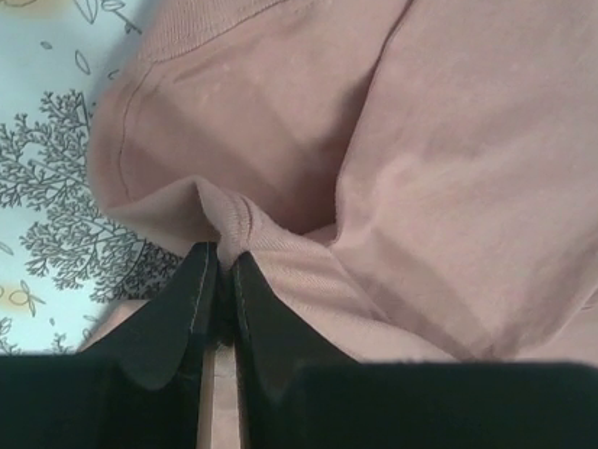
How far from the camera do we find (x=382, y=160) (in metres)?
0.203

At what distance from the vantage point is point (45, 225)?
186 millimetres

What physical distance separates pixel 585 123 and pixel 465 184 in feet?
0.170

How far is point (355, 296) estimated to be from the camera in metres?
0.224

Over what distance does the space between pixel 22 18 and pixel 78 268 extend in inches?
3.59

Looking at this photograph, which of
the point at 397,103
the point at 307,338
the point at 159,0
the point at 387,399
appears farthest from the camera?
the point at 397,103

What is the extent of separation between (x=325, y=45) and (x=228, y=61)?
0.104 ft

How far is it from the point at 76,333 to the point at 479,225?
168 millimetres

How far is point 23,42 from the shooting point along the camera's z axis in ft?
0.496

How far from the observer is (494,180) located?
22.8 cm

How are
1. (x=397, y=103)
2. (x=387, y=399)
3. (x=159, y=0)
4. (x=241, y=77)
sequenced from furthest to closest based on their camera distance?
(x=397, y=103)
(x=241, y=77)
(x=159, y=0)
(x=387, y=399)

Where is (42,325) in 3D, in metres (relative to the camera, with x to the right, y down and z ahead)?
(-0.098, 0.039, 0.210)

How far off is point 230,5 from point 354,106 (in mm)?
56

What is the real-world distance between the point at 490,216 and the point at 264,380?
0.193 metres

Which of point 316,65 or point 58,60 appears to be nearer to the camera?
point 58,60

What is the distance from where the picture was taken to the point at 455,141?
0.693 ft

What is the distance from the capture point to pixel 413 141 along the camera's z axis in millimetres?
205

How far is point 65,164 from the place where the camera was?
0.176 metres

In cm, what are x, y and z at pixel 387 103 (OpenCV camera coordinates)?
(3.0, -4.1, 19.6)

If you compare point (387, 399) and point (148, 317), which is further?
point (148, 317)

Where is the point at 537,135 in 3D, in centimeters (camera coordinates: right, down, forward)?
(8.9, -3.4, 22.4)

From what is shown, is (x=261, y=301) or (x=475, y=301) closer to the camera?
(x=261, y=301)

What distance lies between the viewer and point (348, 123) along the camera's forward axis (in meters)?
0.197
